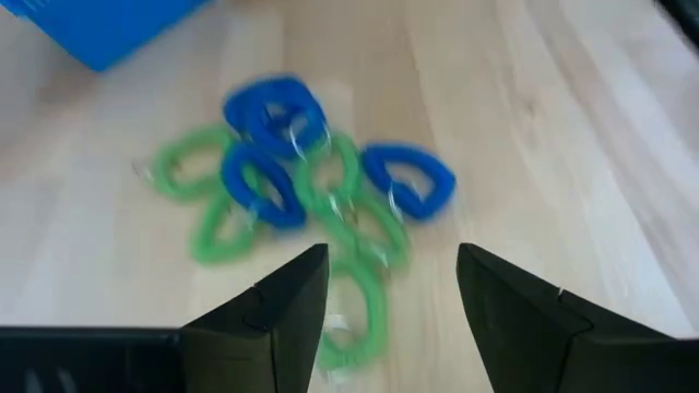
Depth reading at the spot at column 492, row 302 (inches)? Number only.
3
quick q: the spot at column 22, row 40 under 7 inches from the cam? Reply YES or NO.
NO
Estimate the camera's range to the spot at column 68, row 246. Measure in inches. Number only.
8
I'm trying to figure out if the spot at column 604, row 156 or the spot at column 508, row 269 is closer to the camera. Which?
spot at column 508, row 269
